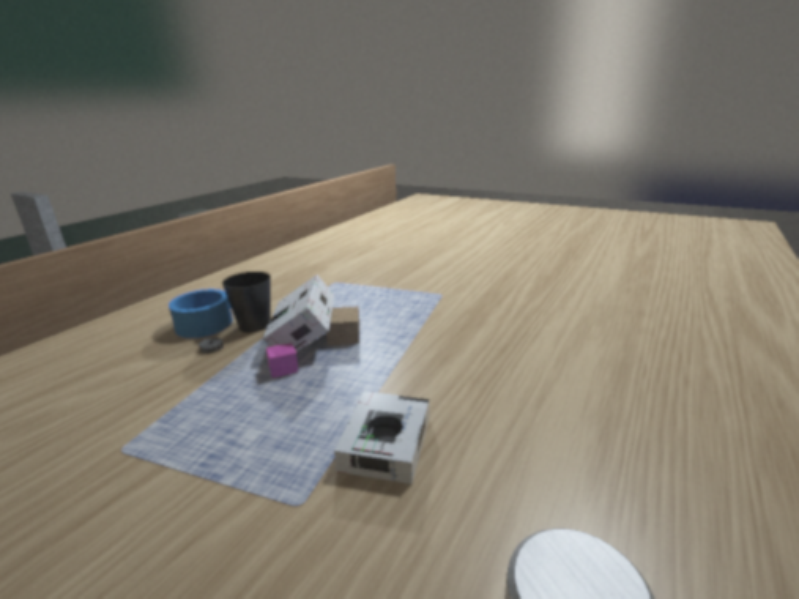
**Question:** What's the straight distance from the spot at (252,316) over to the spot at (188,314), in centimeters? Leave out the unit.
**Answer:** 10

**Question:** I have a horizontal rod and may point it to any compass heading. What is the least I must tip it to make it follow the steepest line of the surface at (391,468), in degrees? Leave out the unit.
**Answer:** 90

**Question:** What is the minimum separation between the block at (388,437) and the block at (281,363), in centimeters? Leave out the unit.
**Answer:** 13

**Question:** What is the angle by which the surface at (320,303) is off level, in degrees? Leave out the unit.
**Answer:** 57

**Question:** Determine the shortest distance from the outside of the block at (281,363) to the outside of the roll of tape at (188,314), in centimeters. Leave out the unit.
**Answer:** 16

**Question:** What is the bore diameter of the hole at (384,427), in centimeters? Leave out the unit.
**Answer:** 4

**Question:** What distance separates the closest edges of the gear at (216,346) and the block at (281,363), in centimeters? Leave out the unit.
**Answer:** 10

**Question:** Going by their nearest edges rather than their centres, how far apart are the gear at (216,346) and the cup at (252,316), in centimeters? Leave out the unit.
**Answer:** 4

